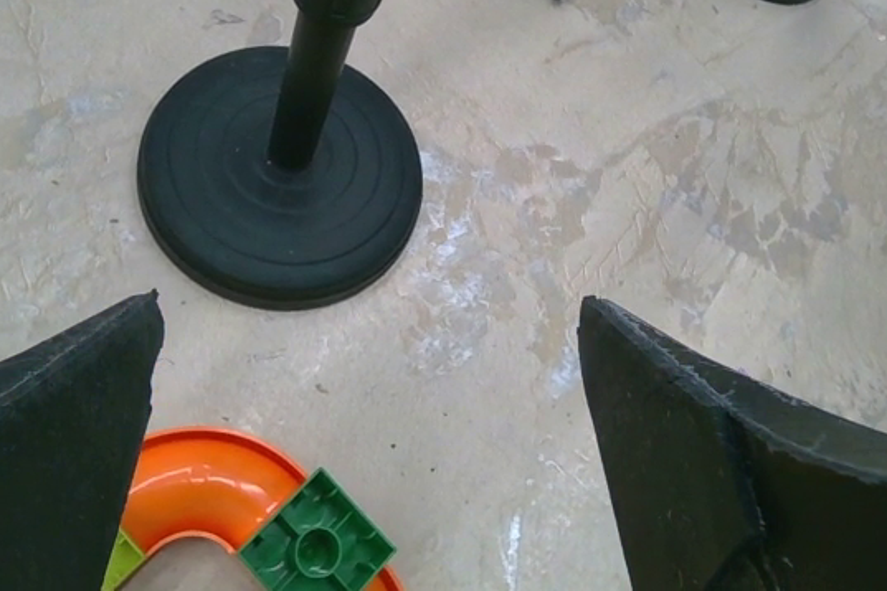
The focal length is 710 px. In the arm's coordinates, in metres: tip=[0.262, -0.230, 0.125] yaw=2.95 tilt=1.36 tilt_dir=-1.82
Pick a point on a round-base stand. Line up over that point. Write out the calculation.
Round-base stand: pixel (278, 179)
Spot straight below the gripper: (302, 426)
Error right in the image ≈ -0.018 m
Error up in the image ≈ 0.085 m
Image right, in the arm's axes = (cos(yaw), sin(yaw)) = (cos(2.95), sin(2.95)) = (-0.982, 0.190)
Image up, in the arm's axes = (-sin(yaw), cos(yaw)) = (-0.190, -0.982)
Move = error right × image right + error up × image up = -0.018 × (-0.982, 0.190) + 0.085 × (-0.190, -0.982) = (0.002, -0.087) m
New position = tip + move = (0.262, -0.230) + (0.002, -0.087) = (0.264, -0.317) m
Length of the move = √(0.002² + (-0.087)²) = 0.087 m
Lined up before the move (within 0.02 m)? 0.087 ≥ 0.02, so no
